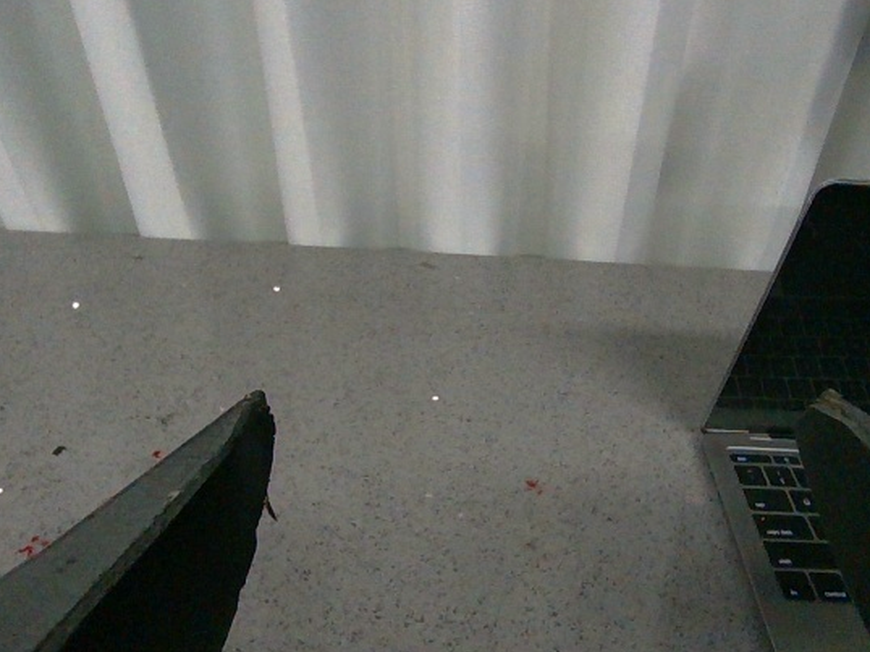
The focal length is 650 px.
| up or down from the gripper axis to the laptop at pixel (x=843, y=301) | Down. |
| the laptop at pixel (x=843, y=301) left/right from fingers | Right: 19 centimeters. |
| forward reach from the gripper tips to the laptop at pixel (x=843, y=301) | 22 centimeters. |
